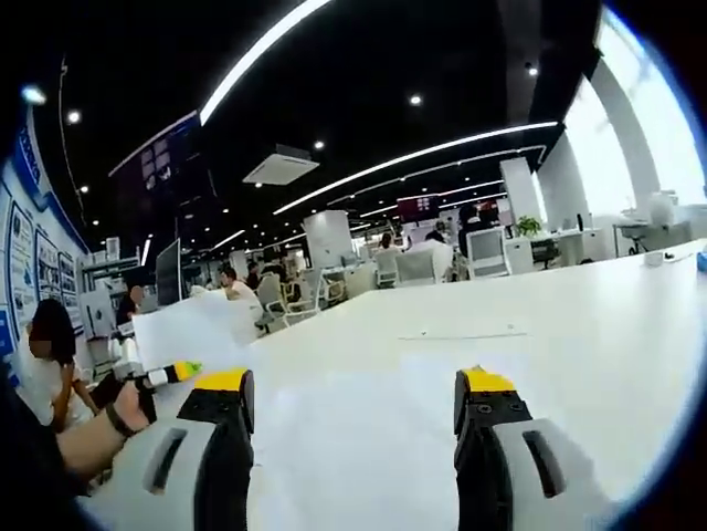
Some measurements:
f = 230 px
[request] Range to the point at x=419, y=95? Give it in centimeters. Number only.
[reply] 209.2
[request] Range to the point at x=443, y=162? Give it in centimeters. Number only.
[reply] 474.3
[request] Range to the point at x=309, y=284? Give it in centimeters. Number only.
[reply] 412.1
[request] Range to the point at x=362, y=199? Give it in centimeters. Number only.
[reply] 581.1
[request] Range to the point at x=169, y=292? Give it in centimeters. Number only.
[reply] 65.9
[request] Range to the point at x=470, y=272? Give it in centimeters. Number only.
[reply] 220.3
